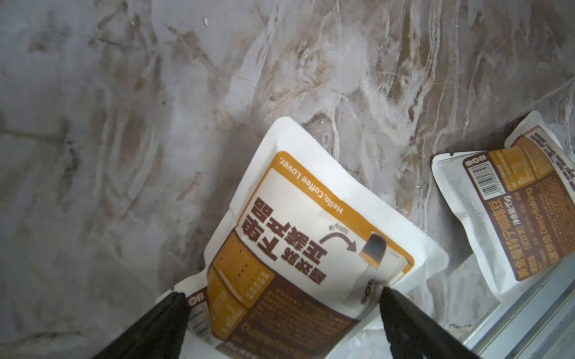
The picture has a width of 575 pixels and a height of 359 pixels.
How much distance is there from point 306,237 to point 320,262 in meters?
0.012

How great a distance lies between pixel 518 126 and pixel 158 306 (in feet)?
0.855

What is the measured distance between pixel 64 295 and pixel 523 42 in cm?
34.7

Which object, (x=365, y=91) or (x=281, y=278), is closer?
(x=281, y=278)

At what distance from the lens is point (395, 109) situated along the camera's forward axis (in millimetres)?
139

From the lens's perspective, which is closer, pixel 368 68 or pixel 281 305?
pixel 281 305

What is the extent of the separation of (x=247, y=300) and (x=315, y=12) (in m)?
0.157

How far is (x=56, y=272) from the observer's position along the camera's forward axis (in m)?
0.100

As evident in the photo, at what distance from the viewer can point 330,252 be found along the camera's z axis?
8.6 centimetres

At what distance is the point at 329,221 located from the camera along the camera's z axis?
0.085 metres

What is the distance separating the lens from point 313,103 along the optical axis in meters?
0.126

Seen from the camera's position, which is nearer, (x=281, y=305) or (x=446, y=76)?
(x=281, y=305)

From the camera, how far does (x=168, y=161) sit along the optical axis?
0.110m

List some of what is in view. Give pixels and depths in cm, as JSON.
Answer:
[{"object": "marble floor", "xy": [125, 124], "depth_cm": 10.5}]

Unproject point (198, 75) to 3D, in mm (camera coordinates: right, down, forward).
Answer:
(-47, -58, 112)

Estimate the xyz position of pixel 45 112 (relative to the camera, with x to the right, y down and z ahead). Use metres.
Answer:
(-0.116, -0.034, 0.098)

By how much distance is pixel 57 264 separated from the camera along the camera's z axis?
0.327 ft

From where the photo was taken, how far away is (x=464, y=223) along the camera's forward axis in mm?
137
